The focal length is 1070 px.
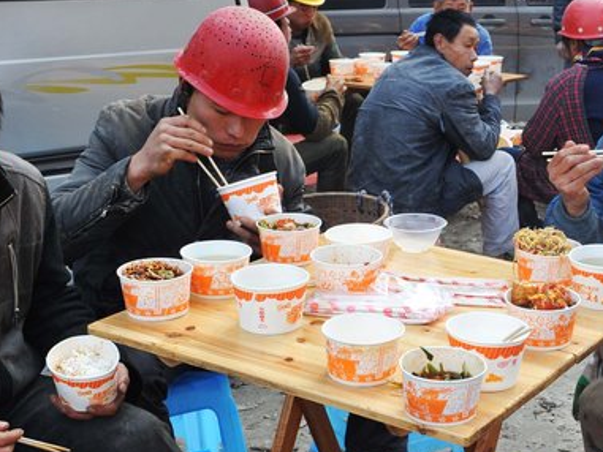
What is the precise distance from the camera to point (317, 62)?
6792 millimetres

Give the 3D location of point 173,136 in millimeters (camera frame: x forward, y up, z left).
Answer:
(2851, 229, 326)

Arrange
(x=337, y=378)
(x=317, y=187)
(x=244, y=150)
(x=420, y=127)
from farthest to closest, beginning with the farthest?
(x=317, y=187)
(x=420, y=127)
(x=244, y=150)
(x=337, y=378)

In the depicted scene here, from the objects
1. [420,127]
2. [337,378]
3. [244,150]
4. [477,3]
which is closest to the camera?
[337,378]

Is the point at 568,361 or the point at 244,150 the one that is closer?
the point at 568,361

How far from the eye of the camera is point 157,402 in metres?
3.06

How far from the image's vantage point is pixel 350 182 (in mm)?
5410

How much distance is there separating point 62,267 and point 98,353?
43cm

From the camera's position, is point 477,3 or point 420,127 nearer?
point 420,127

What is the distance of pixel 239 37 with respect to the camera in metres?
2.92

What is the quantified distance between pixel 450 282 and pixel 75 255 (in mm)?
1126

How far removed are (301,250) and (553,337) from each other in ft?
2.42

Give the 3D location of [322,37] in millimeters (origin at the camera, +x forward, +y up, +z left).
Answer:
(6797, 1181, -137)

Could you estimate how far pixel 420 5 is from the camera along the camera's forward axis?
7481 millimetres

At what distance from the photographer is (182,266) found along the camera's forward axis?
2.64 metres

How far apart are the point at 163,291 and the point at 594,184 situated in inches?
54.0

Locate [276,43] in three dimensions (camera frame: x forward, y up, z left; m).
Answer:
(2.97, 0.50, 0.06)

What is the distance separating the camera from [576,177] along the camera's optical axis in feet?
9.31

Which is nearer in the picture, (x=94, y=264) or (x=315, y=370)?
(x=315, y=370)

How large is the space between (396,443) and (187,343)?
111cm

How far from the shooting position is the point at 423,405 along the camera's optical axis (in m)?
2.07

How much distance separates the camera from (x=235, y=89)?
2.96m

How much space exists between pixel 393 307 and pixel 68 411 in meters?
0.81
